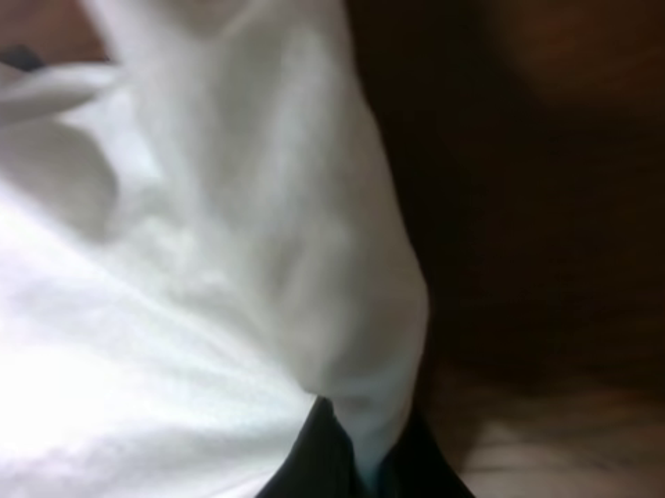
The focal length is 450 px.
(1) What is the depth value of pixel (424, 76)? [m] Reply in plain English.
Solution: Pixel (424, 76) appears at a camera distance of 0.122 m.
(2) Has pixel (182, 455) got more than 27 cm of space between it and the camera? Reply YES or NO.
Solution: NO.
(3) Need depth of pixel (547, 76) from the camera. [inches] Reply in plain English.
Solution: From the lens, pixel (547, 76) is about 4.3 in away.
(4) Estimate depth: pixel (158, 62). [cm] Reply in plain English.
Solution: Looking through the camera, pixel (158, 62) is about 15.0 cm away.
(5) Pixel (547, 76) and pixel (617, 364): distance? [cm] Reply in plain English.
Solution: The estimated distance from pixel (617, 364) to pixel (547, 76) is 7.3 cm.
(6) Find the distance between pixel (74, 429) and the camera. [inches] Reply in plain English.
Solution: From where the picture was taken, pixel (74, 429) is about 6.9 in away.
